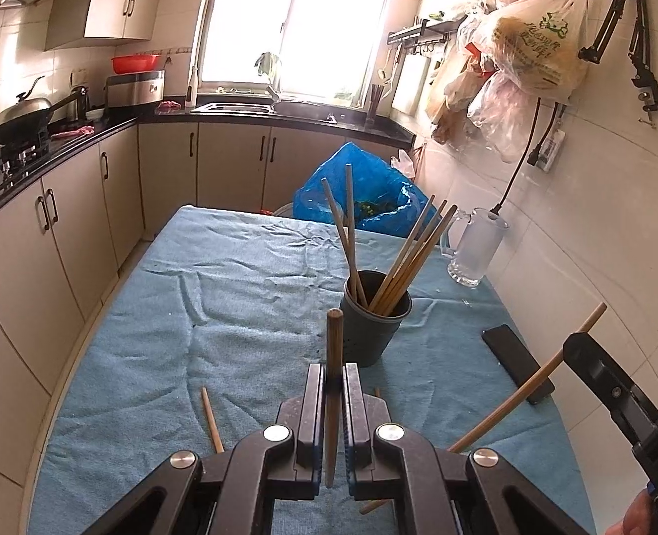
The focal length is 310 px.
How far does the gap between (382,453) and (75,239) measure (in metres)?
1.34

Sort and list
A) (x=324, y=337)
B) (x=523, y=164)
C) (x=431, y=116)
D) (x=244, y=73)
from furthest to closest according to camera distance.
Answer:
(x=244, y=73)
(x=431, y=116)
(x=523, y=164)
(x=324, y=337)

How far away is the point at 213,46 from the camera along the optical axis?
5.089 ft

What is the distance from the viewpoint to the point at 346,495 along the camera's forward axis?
0.24m

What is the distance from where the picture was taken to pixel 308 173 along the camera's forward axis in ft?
4.99

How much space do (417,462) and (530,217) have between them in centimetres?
77.8

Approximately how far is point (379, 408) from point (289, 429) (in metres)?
0.03

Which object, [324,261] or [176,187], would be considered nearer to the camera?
[324,261]

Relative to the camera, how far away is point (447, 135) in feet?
3.42

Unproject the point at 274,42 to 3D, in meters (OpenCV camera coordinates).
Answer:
(-0.357, -1.493, 1.589)

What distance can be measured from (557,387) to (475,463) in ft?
2.14

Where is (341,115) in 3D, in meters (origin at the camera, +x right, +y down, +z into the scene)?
(0.076, -0.982, 1.796)

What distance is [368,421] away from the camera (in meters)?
0.08

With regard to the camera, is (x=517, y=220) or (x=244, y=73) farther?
(x=244, y=73)

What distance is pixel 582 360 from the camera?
0.10 m

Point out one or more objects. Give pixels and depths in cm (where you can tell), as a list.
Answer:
- glass mug (475, 248)
- dark cup (375, 322): 32.1 cm
- dark brown chopstick (334, 338): 11.2 cm
- black phone (517, 363): 42.5 cm
- blue cloth (237, 309): 41.4 cm
- blue plastic bag (365, 194): 92.9 cm

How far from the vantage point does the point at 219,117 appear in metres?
1.30

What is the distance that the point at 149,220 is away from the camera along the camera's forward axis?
5.198 feet
